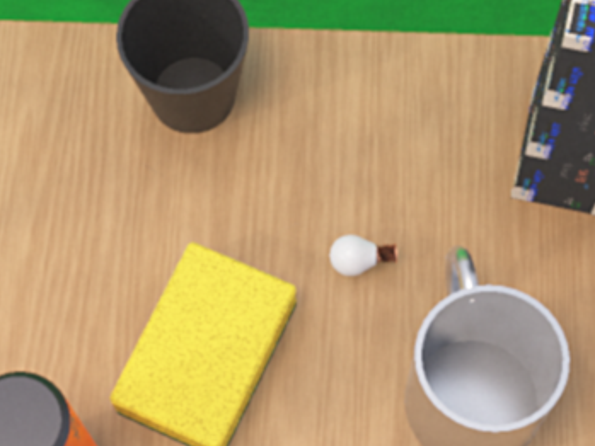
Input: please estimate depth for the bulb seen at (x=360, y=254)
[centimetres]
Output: 82.7 cm.
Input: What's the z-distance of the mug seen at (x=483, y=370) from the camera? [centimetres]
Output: 81.9 cm.
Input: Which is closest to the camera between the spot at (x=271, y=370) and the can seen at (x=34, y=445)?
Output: The can seen at (x=34, y=445).
